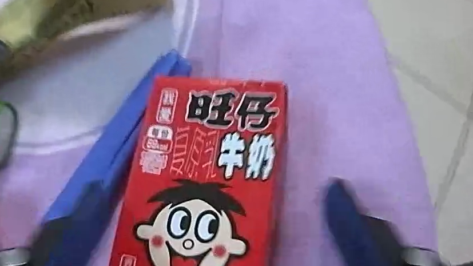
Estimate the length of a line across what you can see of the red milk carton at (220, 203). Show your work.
True span ~ 4.9 cm
Endpoints: (127, 184), (274, 215)
Span in pixels = sqrt((274 - 127)**2 + (215 - 184)**2) = 150 px
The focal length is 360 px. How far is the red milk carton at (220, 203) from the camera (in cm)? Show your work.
Distance = focal length * true span / span in pixels = 360 * 4.9 / 150 = 11.8 cm
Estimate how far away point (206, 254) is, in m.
0.102
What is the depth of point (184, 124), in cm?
12.4
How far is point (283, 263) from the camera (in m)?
0.127
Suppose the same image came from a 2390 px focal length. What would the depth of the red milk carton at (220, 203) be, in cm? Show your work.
Distance = focal length * true span / span in pixels = 2390 * 4.9 / 150 = 78.1 cm
